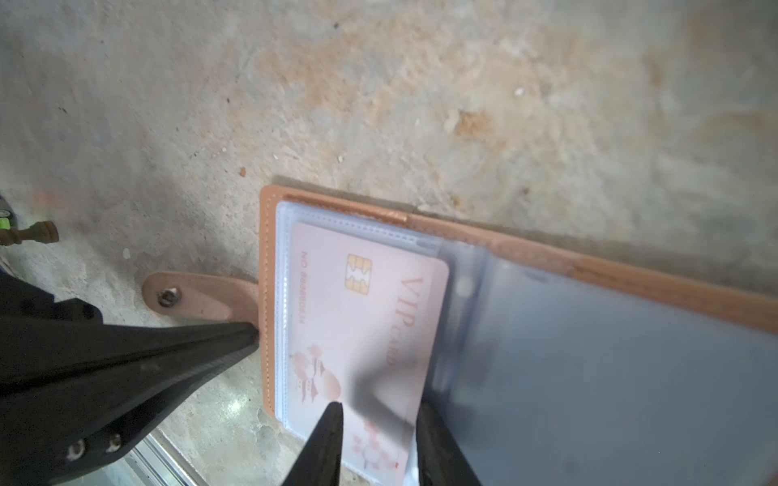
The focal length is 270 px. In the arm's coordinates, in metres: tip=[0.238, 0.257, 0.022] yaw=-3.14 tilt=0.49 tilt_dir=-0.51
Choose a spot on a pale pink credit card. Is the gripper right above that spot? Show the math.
Pale pink credit card: pixel (365, 320)
Going straight down, the gripper lands at: (385, 402)
Gap right in the image ≈ -0.009 m
Gap up in the image ≈ 0.028 m
Image right, in the arm's axes = (cos(yaw), sin(yaw)) = (cos(-3.14), sin(-3.14)) = (-1.000, -0.002)
Image up, in the arm's axes = (-sin(yaw), cos(yaw)) = (0.002, -1.000)
Move = gap right · image right + gap up · image up = -0.009 · (-1.000, -0.002) + 0.028 · (0.002, -1.000) = (0.009, -0.028) m
Target = tip + move = (0.238, 0.257) + (0.009, -0.028) = (0.247, 0.229) m
Length of the move = √(0.009² + (-0.028)²) = 0.029 m
Lined up (within 0.02 m)? 0.029 ≥ 0.02, so no
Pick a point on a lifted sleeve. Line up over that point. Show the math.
Lifted sleeve: pixel (590, 369)
Going straight down, the gripper lands at: (385, 402)
Gap right in the image ≈ 0.057 m
Gap up in the image ≈ 0.029 m
Image right, in the arm's axes = (cos(yaw), sin(yaw)) = (cos(-3.14), sin(-3.14)) = (-1.000, -0.002)
Image up, in the arm's axes = (-sin(yaw), cos(yaw)) = (0.002, -1.000)
Move = gap right · image right + gap up · image up = 0.057 · (-1.000, -0.002) + 0.029 · (0.002, -1.000) = (-0.057, -0.029) m
Target = tip + move = (0.238, 0.257) + (-0.057, -0.029) = (0.181, 0.228) m
Length of the move = √((-0.057)² + (-0.029)²) = 0.064 m
Lined up before moving (within 0.02 m)? 0.064 ≥ 0.02, so no
